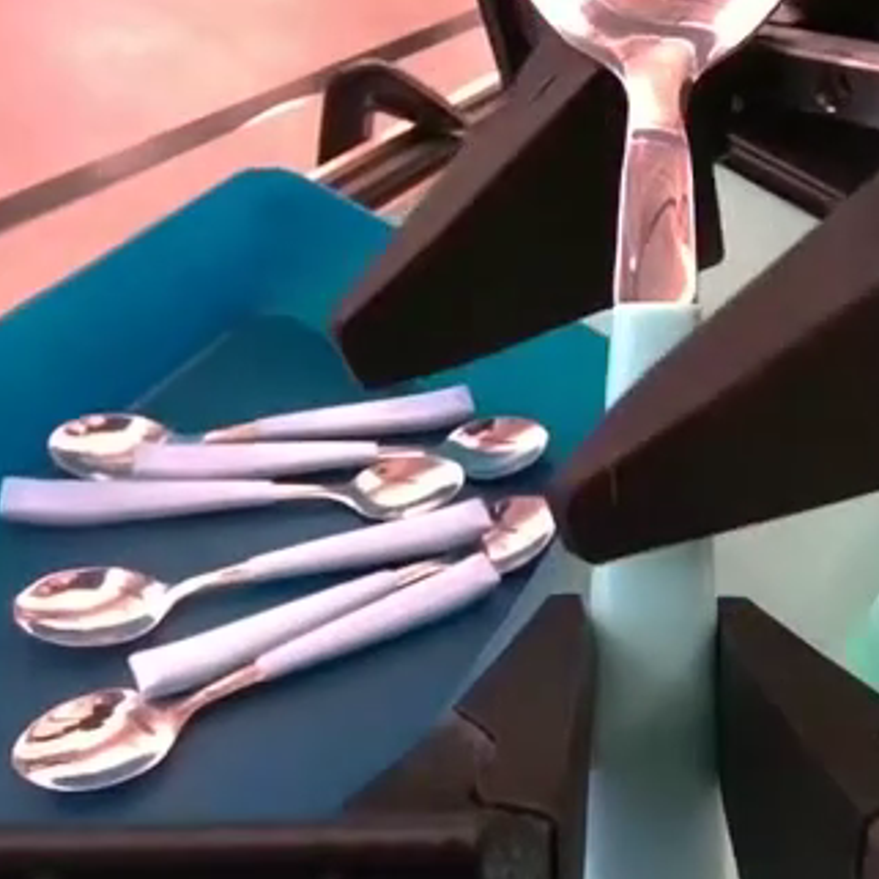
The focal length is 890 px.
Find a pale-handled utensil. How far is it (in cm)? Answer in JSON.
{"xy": [97, 606], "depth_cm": 27.7}
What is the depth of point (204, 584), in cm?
29.5
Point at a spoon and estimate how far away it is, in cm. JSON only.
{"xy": [102, 737], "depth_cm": 25.1}
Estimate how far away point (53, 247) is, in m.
1.60
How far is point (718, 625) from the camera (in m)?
0.10
